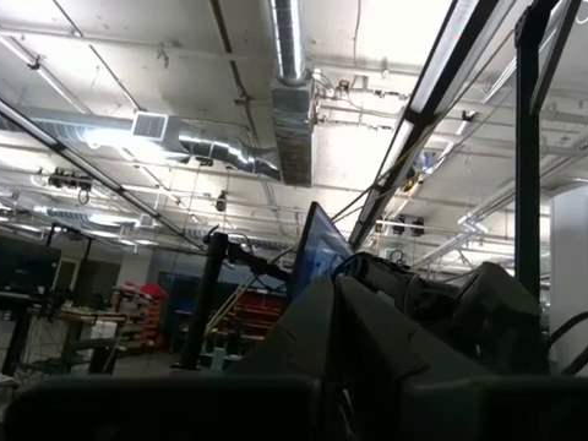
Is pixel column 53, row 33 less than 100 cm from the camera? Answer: No
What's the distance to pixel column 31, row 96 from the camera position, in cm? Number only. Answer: 330.5
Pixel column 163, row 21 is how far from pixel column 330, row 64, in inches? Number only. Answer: 41.1
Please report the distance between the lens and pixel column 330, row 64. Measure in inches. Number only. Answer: 97.1
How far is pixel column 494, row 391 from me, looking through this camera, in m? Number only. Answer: 0.036
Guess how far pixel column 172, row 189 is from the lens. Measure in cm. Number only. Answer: 470.3
